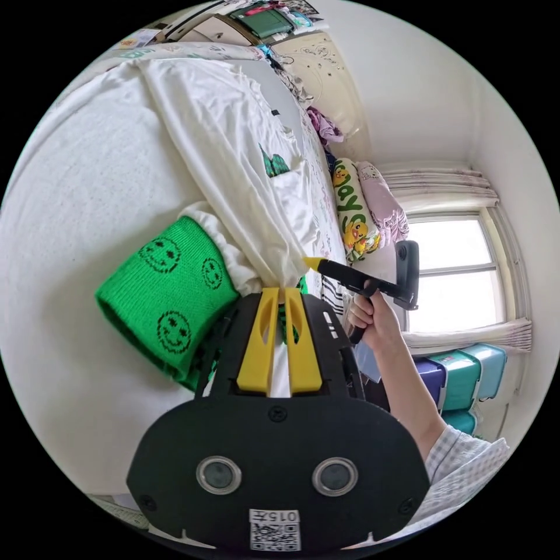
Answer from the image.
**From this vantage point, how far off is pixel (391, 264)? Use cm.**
128.4 cm from the camera.

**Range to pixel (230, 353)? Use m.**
I'd estimate 0.071 m.

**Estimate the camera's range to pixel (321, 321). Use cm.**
It's 9.0 cm away.

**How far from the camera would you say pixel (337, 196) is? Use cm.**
Pixel (337, 196) sits about 108.9 cm away.

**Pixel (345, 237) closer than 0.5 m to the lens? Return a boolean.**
False

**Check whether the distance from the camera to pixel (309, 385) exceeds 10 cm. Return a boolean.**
False

